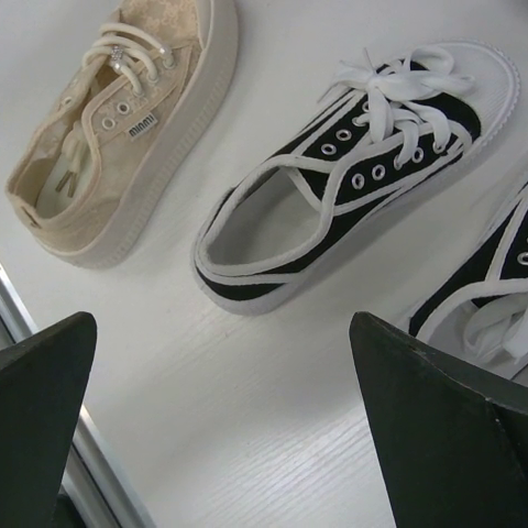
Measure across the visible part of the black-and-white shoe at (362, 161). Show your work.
True span: about 23.5 cm
Edge pixels: (228, 310), (470, 42)
Apparent span = sqrt((470 - 228)^2 + (310 - 42)^2) = 361 px
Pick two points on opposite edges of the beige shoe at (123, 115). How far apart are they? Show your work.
True span: about 9.5 cm
Edge pixels: (71, 82), (186, 154)
Apparent span = sqrt((186 - 71)^2 + (154 - 82)^2) = 136 px
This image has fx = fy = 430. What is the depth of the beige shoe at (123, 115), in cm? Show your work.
Depth = focal length * true span / apparent span = 430 * 9.5 / 136 = 30.0 cm
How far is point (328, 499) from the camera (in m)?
0.30
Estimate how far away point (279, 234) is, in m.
0.32
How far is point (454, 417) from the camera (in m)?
0.08
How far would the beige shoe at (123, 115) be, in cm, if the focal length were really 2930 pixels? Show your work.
Depth = focal length * true span / apparent span = 2930 * 9.5 / 136 = 204.7 cm
